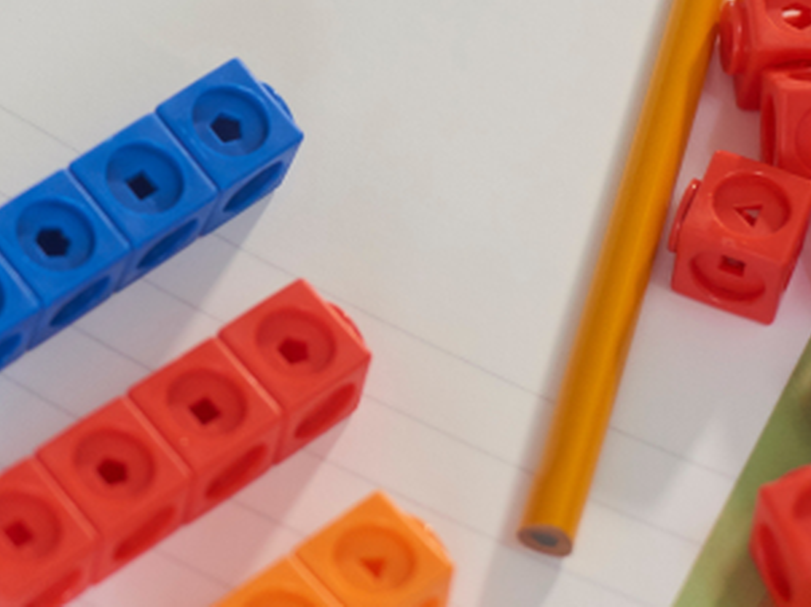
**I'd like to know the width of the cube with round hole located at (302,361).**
around 1.9 cm

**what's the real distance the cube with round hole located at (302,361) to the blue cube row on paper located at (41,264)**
around 4.5 cm

